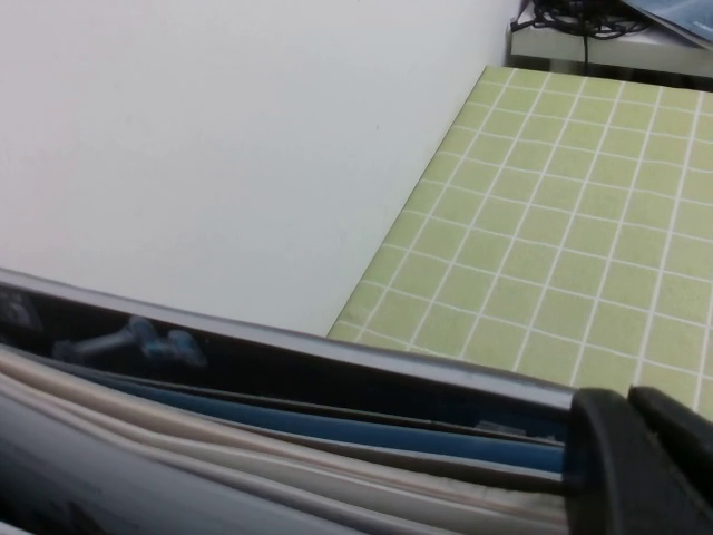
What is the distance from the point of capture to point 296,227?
17.36 inches

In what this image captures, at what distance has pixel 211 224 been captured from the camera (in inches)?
13.71

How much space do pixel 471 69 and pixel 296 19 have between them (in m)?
0.406

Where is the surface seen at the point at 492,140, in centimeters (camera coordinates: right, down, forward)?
(14.0, -13.9, 70.8)

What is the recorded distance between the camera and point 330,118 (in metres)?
0.448

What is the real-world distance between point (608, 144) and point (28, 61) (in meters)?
0.582

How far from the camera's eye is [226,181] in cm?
35.3

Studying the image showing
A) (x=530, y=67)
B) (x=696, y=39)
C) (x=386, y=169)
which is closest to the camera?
(x=386, y=169)

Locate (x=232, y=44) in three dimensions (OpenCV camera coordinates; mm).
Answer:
(-61, -112, 330)

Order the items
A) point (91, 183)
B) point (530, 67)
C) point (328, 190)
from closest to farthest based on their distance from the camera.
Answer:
1. point (91, 183)
2. point (328, 190)
3. point (530, 67)

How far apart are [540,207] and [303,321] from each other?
10.48 inches

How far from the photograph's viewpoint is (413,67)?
0.574m

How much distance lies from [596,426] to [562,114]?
681 mm

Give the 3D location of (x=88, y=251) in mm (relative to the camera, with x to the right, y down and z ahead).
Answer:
(-108, -9, 273)

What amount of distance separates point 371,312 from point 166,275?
252mm

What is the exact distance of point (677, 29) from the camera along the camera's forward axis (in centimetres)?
78.3

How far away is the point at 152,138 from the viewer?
0.962 feet

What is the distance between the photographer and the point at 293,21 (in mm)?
377

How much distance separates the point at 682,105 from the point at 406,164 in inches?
12.75

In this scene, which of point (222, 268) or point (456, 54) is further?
point (456, 54)

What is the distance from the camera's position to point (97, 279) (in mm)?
281

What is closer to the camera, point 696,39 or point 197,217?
point 197,217

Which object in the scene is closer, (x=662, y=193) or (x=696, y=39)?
(x=662, y=193)
